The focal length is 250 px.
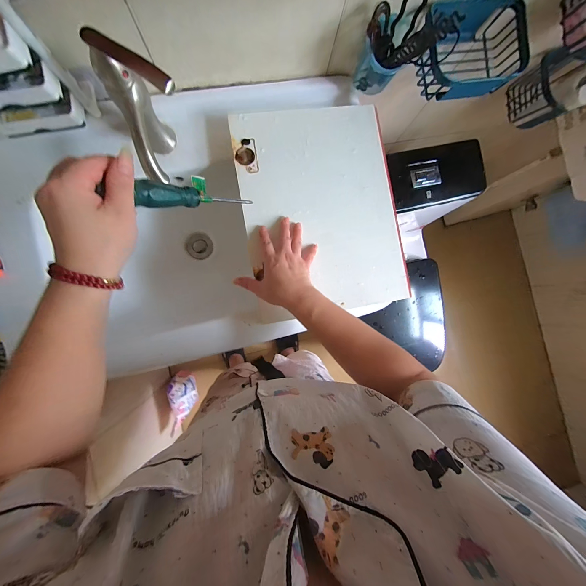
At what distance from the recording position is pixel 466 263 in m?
1.563

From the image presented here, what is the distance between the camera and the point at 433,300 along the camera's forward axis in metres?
0.933

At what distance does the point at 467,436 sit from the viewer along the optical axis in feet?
0.763

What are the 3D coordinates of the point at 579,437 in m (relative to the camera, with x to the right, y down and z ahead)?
(1.585, 0.799, 1.372)

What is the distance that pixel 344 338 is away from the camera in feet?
1.099

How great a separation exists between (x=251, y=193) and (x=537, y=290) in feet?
5.413

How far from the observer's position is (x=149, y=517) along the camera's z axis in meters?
0.179

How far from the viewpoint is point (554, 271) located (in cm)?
117.7

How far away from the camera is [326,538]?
0.547 ft

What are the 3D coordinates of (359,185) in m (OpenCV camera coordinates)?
(0.125, -0.200, 0.463)

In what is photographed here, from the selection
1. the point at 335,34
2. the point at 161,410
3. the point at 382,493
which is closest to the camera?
the point at 382,493

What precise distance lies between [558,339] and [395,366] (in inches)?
64.31

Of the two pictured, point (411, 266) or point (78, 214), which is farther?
point (411, 266)

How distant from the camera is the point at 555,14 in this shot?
446 mm

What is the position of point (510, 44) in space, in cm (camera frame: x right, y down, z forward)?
(38.8, -44.3, 44.2)

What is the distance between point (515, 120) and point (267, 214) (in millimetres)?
729

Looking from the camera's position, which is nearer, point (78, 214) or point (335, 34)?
point (78, 214)

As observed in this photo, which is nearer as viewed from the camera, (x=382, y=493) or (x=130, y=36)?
(x=382, y=493)

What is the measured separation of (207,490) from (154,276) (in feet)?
1.438

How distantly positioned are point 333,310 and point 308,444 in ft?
0.585

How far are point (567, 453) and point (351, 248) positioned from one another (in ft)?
6.472

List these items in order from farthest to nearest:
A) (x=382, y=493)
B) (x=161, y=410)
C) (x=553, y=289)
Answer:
(x=553, y=289) → (x=161, y=410) → (x=382, y=493)

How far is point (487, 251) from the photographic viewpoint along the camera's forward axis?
1.476 m
